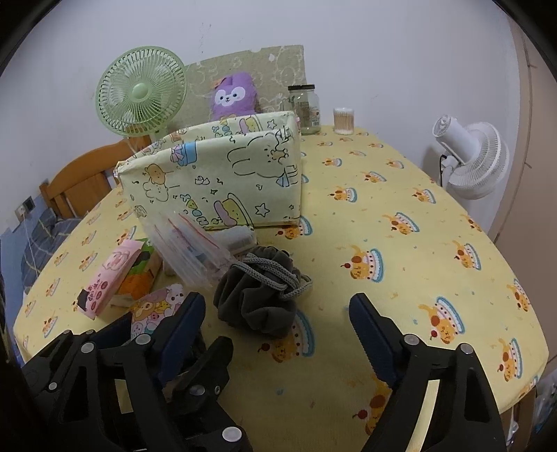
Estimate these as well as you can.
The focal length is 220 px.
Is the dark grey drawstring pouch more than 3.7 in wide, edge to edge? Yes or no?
No
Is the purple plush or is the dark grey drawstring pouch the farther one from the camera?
The purple plush
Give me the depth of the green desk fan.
11.6 in
